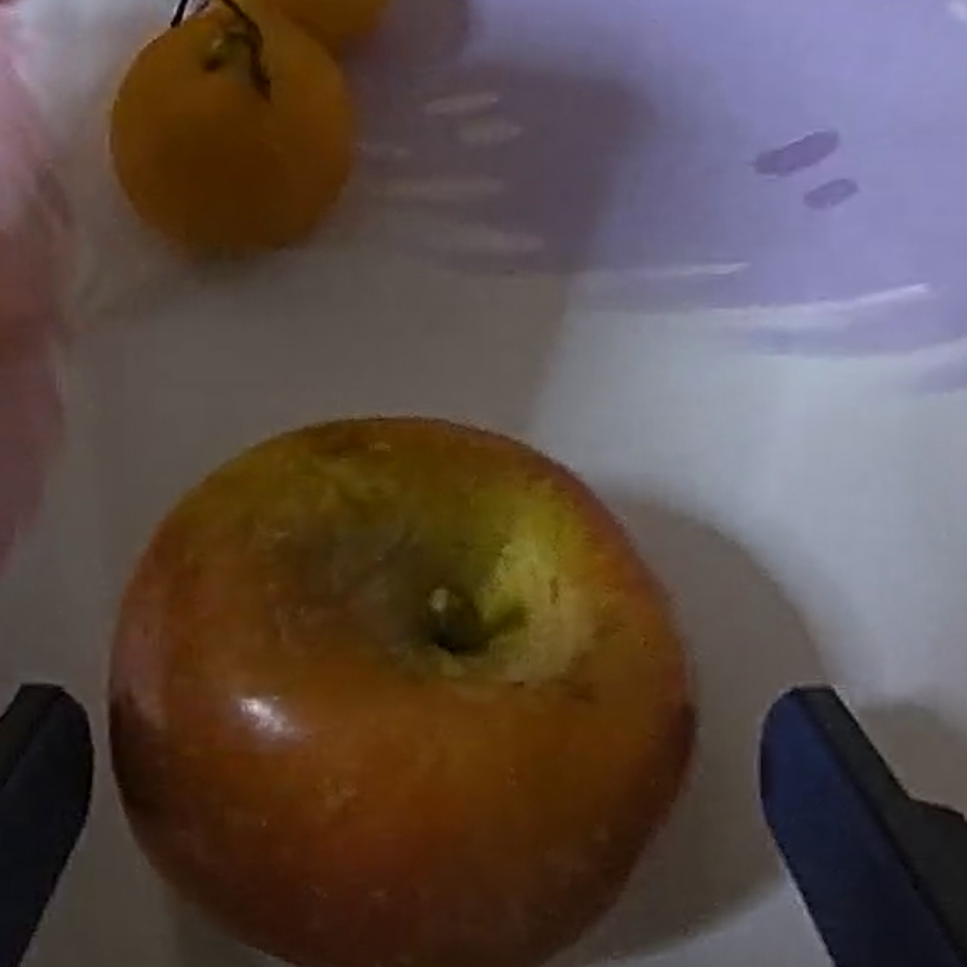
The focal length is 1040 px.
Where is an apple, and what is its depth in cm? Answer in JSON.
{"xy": [402, 703], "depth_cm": 9.1}
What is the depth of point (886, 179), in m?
0.168
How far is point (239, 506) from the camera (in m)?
0.105
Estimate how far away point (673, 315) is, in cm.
16.2
